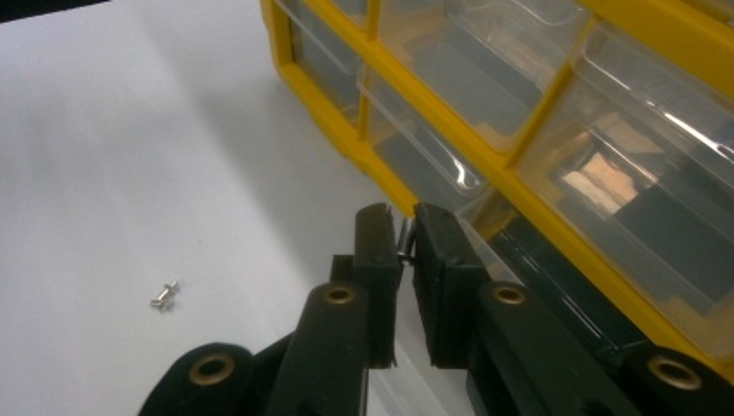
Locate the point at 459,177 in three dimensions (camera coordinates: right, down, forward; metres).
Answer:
(0.054, -0.018, 0.214)

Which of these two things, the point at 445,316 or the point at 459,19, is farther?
the point at 459,19

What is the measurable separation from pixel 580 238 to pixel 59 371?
31.3 centimetres

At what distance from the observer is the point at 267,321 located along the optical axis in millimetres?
260

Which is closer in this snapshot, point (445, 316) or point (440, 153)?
point (445, 316)

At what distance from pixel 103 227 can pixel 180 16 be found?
0.892ft

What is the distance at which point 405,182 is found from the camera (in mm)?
295

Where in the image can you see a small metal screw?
(404, 240)

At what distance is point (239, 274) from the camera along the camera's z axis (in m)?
0.276

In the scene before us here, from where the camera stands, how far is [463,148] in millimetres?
206

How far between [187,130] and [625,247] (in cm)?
34.1

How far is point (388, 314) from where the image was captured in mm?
79

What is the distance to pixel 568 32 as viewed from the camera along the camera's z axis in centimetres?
13.1

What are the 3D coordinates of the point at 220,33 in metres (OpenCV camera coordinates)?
(-0.161, -0.195, 0.415)

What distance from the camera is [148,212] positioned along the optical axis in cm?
29.7

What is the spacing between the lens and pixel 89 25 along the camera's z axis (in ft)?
1.335

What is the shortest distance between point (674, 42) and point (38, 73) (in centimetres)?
49.0

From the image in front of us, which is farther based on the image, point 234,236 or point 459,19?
point 234,236
